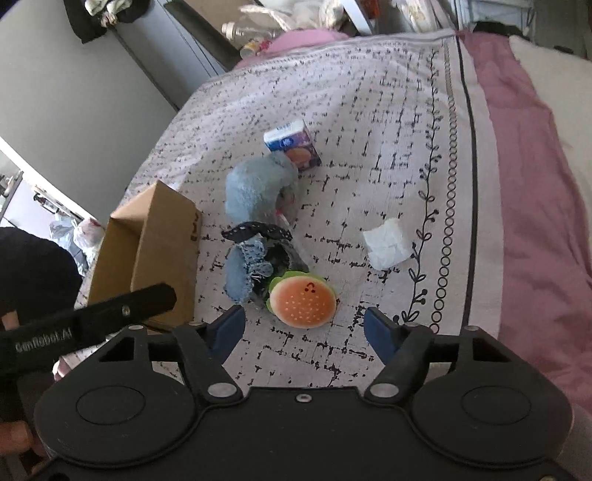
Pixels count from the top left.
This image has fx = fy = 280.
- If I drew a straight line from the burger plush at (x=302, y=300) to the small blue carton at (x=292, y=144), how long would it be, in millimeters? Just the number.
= 189
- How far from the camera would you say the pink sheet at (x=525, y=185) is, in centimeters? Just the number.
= 22.6
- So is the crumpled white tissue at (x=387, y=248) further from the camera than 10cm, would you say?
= Yes.
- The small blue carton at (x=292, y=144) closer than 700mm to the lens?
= Yes.
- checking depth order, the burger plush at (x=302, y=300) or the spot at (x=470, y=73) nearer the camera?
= burger plush at (x=302, y=300)
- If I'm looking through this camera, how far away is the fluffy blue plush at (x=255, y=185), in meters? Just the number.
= 0.284
